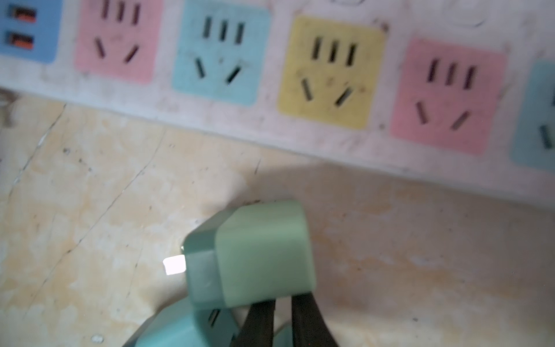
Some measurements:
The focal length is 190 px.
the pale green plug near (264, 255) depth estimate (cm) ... 6.7
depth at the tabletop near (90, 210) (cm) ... 11.3
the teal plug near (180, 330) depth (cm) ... 8.6
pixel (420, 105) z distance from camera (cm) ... 6.9
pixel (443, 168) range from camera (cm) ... 7.0
